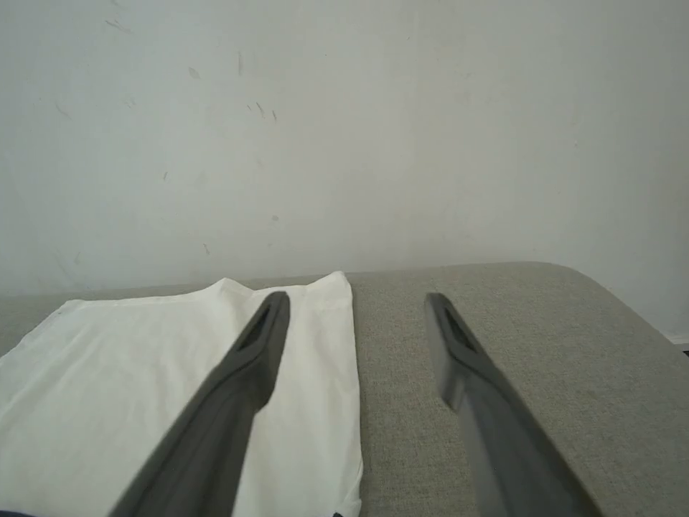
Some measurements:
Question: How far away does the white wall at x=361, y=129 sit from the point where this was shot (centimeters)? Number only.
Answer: 50.8

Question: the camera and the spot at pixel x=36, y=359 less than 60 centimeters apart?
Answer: yes

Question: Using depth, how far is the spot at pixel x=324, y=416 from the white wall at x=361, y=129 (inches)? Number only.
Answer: 15.5

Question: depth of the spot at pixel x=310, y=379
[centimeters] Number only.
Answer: 29.4

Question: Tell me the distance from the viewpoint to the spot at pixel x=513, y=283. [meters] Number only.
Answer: 0.439

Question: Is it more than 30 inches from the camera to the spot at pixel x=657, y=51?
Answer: no

